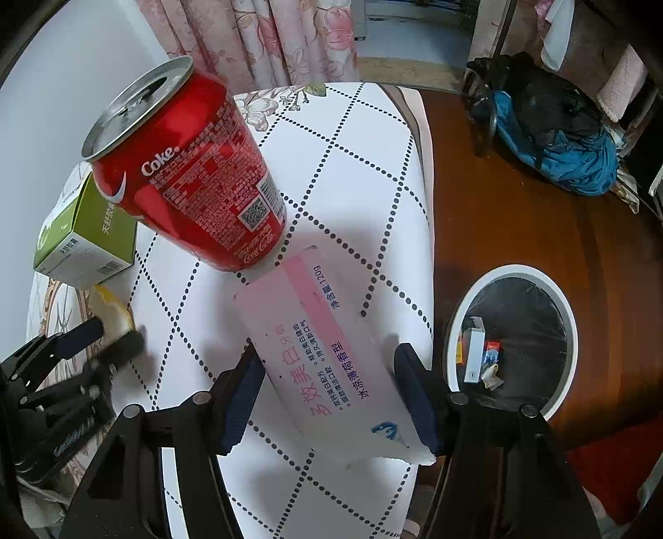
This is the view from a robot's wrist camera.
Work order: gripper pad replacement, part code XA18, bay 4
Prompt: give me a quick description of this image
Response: A black gripper is at a pink-and-white packet on a white patterned tablecloth, with a red Coke can and a green box nearby and a bin on the wooden floor.

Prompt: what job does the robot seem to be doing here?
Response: Clearing items off the table, possibly into the bin

Prompt: The wooden floor at (518, 199) — depth? Use a full sentence.
Response: Judging by eye, the wooden floor at (518, 199) is 0.596 m from the camera.

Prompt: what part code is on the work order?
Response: The part code is XA18.

Prompt: Tell me the distance from the viewpoint to the pink-and-white carton at (327, 353). Use a full sentence.
Response: The range from the camera to the pink-and-white carton at (327, 353) is 0.100 m.

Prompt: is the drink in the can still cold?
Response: Can't tell from a photo

